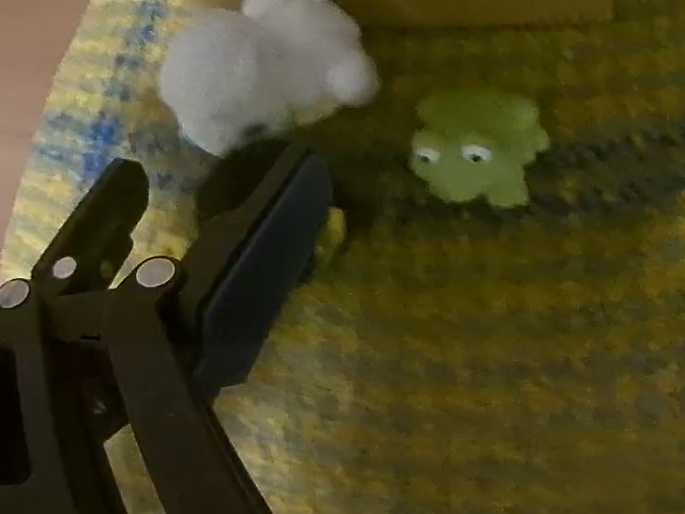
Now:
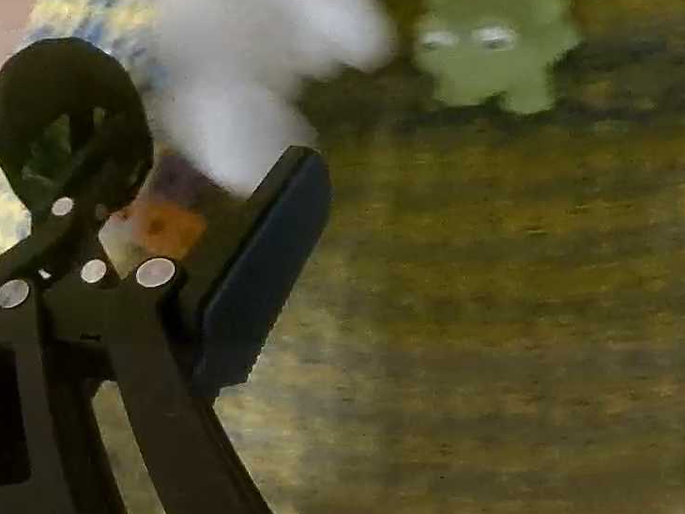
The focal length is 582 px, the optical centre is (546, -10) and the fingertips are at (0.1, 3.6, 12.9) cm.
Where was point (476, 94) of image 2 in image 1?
[461, 193]
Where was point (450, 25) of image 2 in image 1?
[438, 140]
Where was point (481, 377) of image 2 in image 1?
[474, 429]
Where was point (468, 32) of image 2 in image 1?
[454, 146]
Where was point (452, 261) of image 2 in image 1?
[447, 333]
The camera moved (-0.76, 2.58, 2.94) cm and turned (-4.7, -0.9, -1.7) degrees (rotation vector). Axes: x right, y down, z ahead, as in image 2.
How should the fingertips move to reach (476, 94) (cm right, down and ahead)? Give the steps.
Match in image 1: (461, 193)
Lens distortion: too large to triangulate
Depth ≈ 18.0 cm
Right of the camera = (x - centre x) * depth / focal length = (476 - 546) * 18.0 / 582 = -2.2 cm
Down from the camera = (y - centre y) * depth / focal length = (94 - (-10)) * 18.0 / 582 = 3.2 cm
From the fingertips = (right, down, depth) - fingertips = (-2.2, 3.2, 18.0) - (0.1, 3.6, 12.9) = (-2.3, -0.4, 5.1) cm
Would the fingertips close on that exact spot? no
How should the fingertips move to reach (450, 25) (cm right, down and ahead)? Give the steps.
Match in image 1: (438, 140)
Lens distortion: too large to triangulate
Depth ≈ 17.7 cm
Right of the camera = (x - centre x) * depth / focal length = (450 - 546) * 17.7 / 582 = -2.9 cm
Down from the camera = (y - centre y) * depth / focal length = (25 - (-10)) * 17.7 / 582 = 1.1 cm
From the fingertips = (right, down, depth) - fingertips = (-2.9, 1.1, 17.7) - (0.1, 3.6, 12.9) = (-3.0, -2.5, 4.8) cm
Would the fingertips close on that exact spot? no
